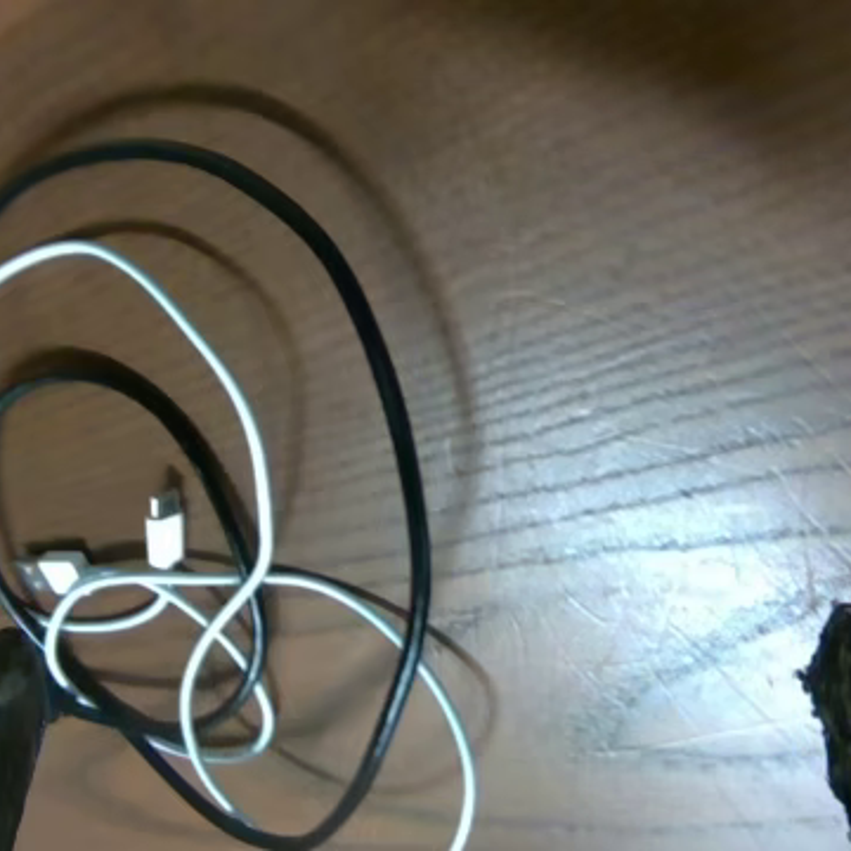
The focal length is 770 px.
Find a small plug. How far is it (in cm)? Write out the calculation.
Location: (164, 523)
Opposite edges: (165, 492), (165, 568)
Size in pixels = 568 - 492 = 76 px
Real size ~ 2.2 cm
Depth = focal length * real size / size in pixels = 770 * 2.2 / 76 = 22.3 cm
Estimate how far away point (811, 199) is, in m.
0.15
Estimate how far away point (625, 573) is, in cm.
18.8
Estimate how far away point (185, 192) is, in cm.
18.4
